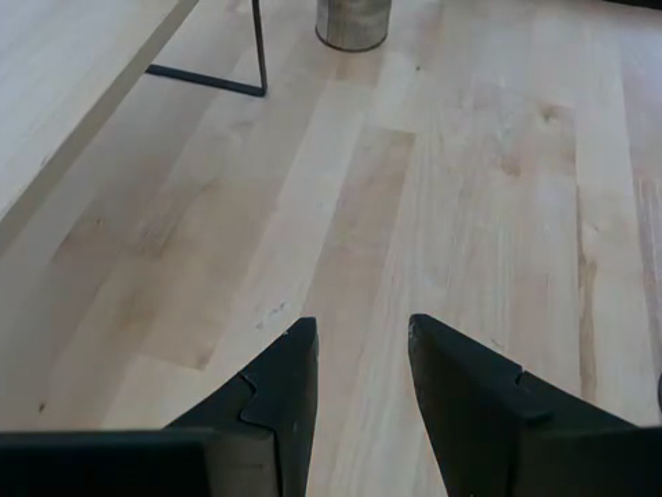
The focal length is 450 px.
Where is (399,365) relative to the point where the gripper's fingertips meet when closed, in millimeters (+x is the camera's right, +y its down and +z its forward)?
(37, 55, 179)

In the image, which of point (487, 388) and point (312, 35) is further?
point (312, 35)

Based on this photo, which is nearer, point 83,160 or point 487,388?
point 487,388

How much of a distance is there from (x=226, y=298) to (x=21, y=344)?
135mm

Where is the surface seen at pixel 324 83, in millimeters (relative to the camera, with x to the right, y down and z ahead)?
(-7, -160, 436)

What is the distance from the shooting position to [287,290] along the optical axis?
313mm

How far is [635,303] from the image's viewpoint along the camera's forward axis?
0.32 metres

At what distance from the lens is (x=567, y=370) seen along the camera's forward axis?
292 mm

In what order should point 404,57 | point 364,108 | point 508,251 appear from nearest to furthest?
1. point 508,251
2. point 364,108
3. point 404,57

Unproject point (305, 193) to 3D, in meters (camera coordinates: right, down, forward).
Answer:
(-0.021, -0.044, 0.360)

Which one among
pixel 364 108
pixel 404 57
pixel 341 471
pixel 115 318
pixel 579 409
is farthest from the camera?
pixel 404 57

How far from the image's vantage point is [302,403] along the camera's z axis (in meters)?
0.08

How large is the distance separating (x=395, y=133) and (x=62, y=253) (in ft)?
0.94

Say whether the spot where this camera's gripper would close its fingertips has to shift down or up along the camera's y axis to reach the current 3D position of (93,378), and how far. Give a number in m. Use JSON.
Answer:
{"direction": "down", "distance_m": 0.061}

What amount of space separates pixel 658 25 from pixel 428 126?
0.34 meters

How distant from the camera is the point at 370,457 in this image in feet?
0.85

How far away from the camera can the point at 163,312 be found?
29.9cm

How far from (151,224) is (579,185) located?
0.35 meters

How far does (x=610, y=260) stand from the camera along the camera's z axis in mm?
340

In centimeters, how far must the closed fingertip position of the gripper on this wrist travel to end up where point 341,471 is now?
17.9

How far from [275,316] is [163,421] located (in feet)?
0.31

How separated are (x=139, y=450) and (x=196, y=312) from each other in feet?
0.91

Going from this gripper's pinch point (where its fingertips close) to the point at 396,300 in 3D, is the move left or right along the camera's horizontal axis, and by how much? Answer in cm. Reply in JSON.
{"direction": "right", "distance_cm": 3.9}

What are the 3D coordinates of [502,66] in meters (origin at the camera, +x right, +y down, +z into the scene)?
(0.176, -0.187, 0.464)

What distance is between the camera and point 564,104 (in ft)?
1.43

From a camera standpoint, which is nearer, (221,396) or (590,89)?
(221,396)

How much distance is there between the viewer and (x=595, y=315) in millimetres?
315
